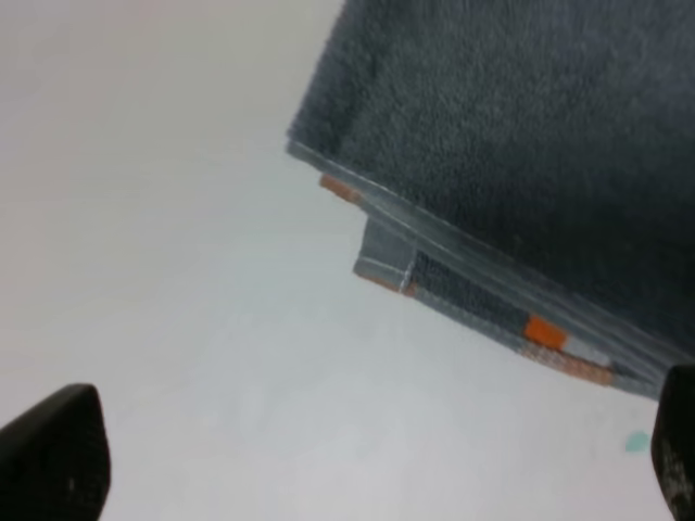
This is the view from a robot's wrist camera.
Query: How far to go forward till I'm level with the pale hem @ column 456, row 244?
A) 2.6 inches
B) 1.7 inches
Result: A) 2.6 inches
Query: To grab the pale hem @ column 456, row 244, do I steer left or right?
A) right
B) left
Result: A) right
